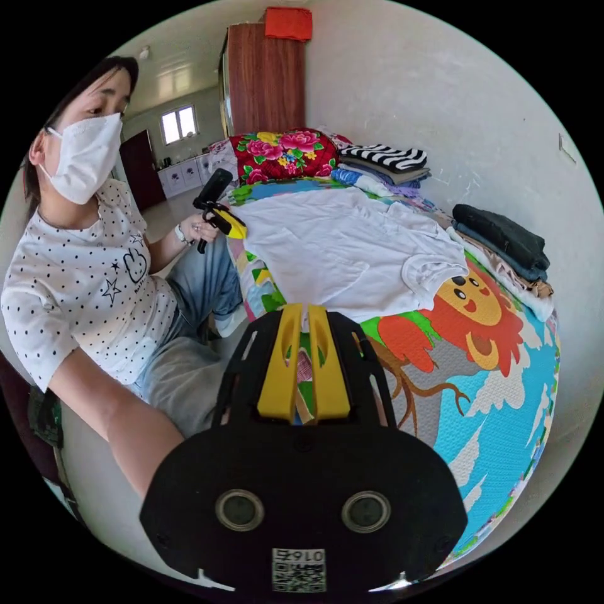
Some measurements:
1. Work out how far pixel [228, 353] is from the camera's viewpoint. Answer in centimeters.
109.3 centimeters
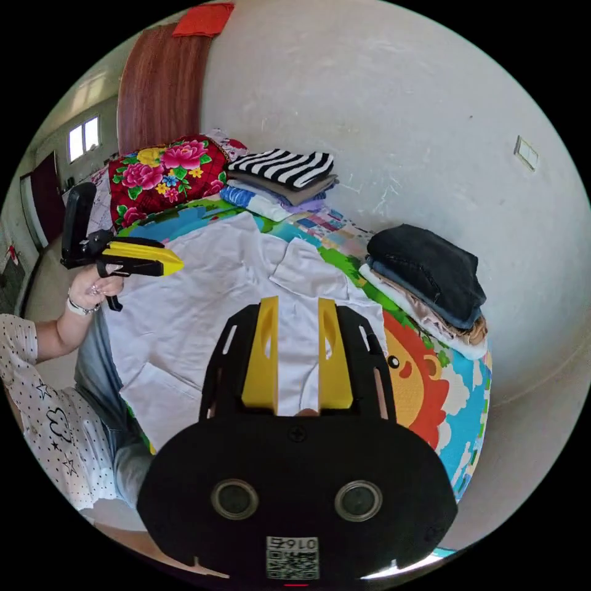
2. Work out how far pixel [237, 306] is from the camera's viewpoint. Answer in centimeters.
45.2 centimeters
